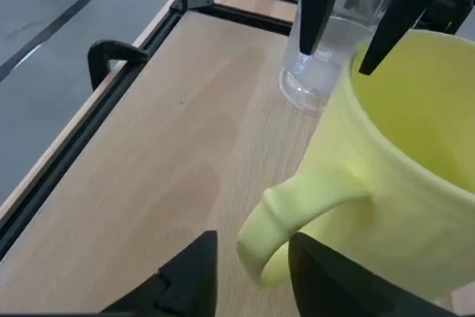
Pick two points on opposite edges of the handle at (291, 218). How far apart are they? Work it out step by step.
Real span ≈ 4.0 cm
Edges: (244, 265), (343, 168)
Span in the image = √((343 − 244)² + (265 − 168)²) = 139 px
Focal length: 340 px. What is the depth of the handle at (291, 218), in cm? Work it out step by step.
Distance from the camera = focal length × real span / span in the image = 340 × 4.0 / 139 = 9.8 cm
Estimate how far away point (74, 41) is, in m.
1.653
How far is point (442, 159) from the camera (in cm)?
14.8
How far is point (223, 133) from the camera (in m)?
0.208
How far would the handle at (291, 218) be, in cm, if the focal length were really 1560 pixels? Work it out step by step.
Distance from the camera = focal length × real span / span in the image = 1560 × 4.0 / 139 = 44.9 cm
